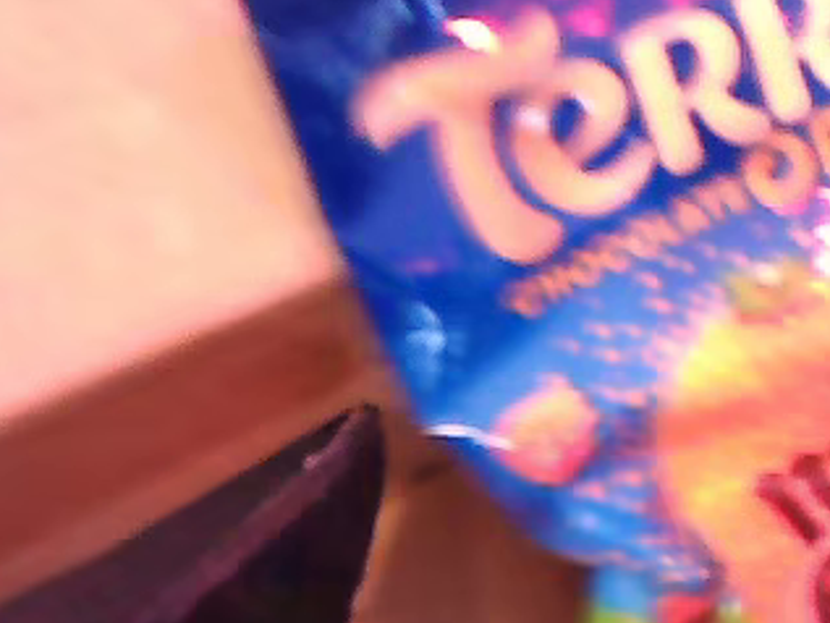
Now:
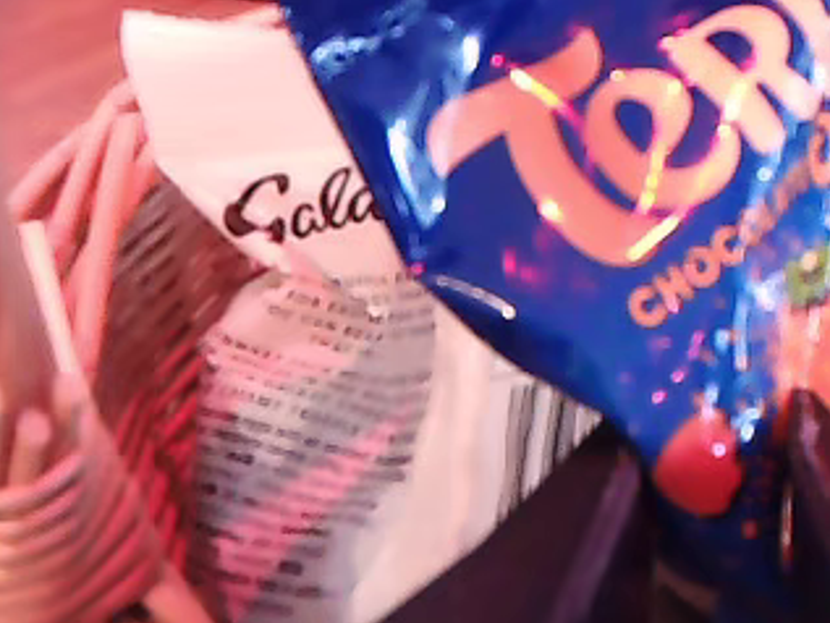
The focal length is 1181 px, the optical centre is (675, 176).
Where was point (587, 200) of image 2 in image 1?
moved
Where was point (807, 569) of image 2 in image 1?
on the gripper
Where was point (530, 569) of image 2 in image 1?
on the gripper
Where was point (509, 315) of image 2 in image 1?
moved
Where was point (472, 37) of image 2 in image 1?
moved
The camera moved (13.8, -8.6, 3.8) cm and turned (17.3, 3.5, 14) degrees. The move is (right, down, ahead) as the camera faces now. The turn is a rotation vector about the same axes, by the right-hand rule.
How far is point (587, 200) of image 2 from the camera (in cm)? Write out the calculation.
Match in image 1: it moved, so can't triangulate
Depth ≈ 11.6 cm
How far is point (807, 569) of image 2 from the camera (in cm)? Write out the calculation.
Match in image 1: it moves with the camera, so can't triangulate
Depth ≈ 10.8 cm
